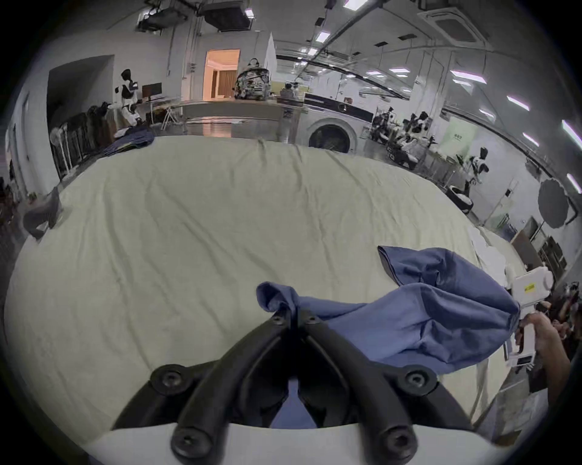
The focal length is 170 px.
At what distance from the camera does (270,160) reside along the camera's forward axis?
53.7 cm

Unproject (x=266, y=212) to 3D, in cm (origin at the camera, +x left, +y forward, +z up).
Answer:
(4.9, 34.2, 4.0)

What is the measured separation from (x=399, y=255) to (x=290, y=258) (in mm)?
230

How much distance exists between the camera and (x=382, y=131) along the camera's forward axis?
17.311 ft

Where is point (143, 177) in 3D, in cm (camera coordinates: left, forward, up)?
(41.7, 35.2, 15.7)

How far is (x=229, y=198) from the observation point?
354 millimetres

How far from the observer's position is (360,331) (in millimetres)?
145

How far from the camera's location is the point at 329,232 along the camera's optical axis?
13.25 inches

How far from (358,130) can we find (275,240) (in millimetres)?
1336

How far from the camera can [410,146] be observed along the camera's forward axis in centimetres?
325.7

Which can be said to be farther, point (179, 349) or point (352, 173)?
point (352, 173)

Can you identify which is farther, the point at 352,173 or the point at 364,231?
the point at 352,173

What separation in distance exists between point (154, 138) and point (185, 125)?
578 millimetres

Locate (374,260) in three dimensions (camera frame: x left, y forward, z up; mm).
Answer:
(-162, 307, -54)

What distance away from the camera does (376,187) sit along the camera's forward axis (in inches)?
21.67

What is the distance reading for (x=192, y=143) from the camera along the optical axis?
57.8 cm

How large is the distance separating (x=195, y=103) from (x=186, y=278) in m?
1.097

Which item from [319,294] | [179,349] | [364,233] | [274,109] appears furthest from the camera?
[274,109]

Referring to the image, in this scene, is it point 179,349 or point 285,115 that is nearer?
point 179,349

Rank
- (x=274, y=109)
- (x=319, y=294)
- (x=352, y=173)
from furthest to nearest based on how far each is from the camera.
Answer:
1. (x=274, y=109)
2. (x=352, y=173)
3. (x=319, y=294)

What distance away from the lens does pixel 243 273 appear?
0.783 ft

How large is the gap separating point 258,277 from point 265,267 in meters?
0.020

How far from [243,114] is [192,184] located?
90.5 cm
